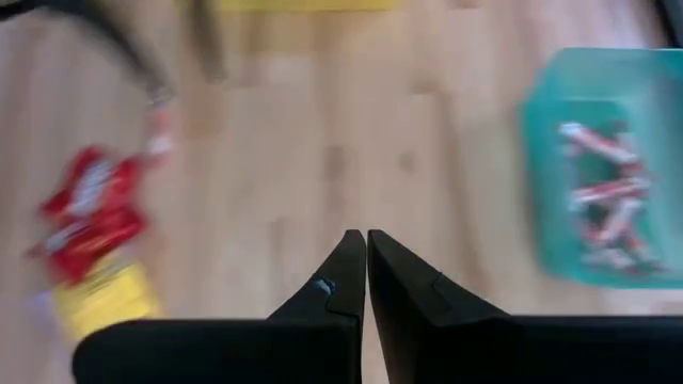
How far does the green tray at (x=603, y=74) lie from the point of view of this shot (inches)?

~11.7 in

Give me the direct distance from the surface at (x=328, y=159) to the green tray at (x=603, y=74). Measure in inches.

~9.9 in

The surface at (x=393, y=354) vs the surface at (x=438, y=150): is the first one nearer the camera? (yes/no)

yes

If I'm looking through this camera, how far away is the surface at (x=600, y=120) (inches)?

~12.8 in

